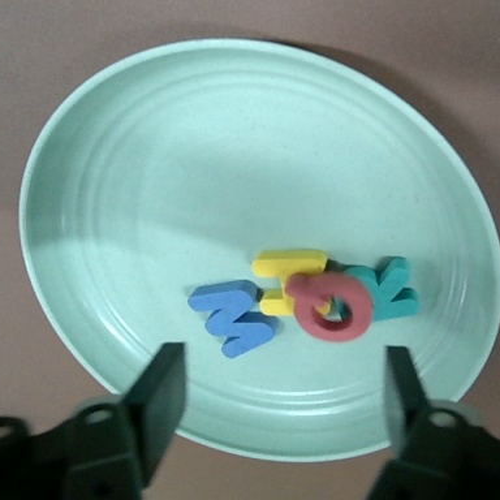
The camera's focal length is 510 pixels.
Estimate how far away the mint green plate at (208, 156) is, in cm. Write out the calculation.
Physical size ≈ 19.3 cm
Edge pixels: (51, 117), (475, 381)
Size in pixels = √((475 - 51)² + (381 - 117)²) = 499 px
Depth = focal length × physical size / size in pixels = 510 × 19.3 / 499 = 19.7 cm
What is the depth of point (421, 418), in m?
0.115
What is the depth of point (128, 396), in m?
0.124
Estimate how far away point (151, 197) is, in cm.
22.2
